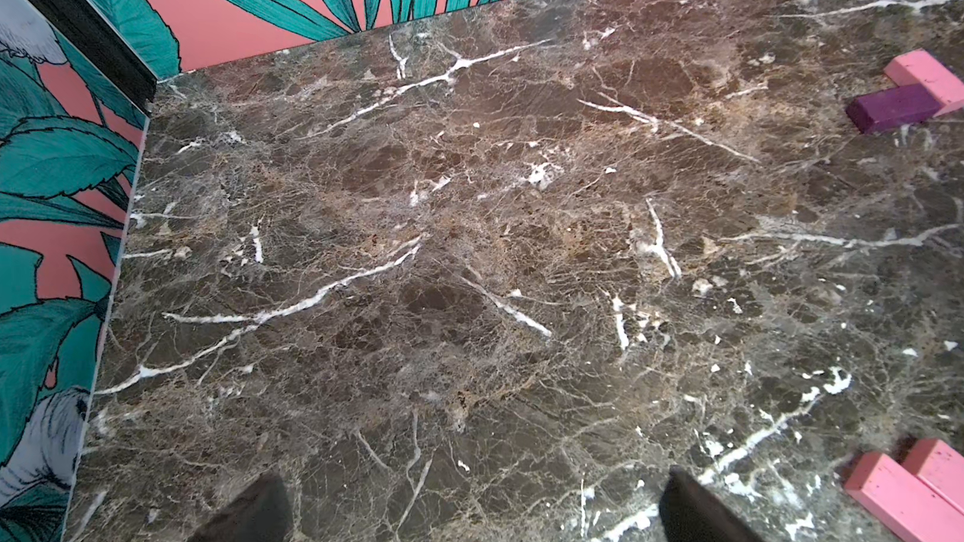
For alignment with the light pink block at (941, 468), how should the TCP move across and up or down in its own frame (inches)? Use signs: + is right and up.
(11.0, -4.6)
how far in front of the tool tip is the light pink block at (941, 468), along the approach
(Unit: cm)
9.7
